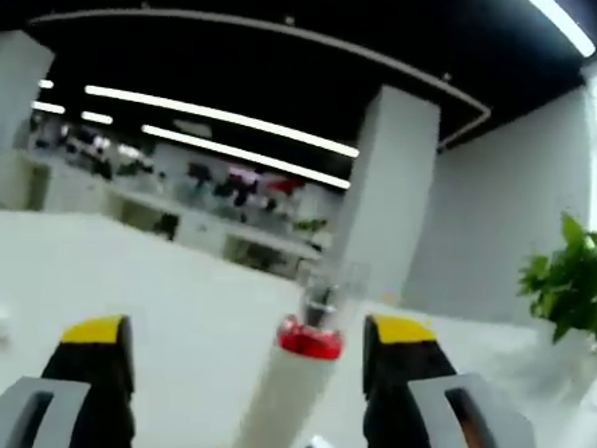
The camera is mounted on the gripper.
range to pixel [38, 40]	218 cm
range to the upright white bottle at pixel [289, 411]	14 cm
nearer item, pixel [180, 425] vs pixel [16, 160]	pixel [180, 425]
camera depth of pixel [46, 164]	215 cm
which farther pixel [89, 165] or pixel [416, 146]	pixel [89, 165]
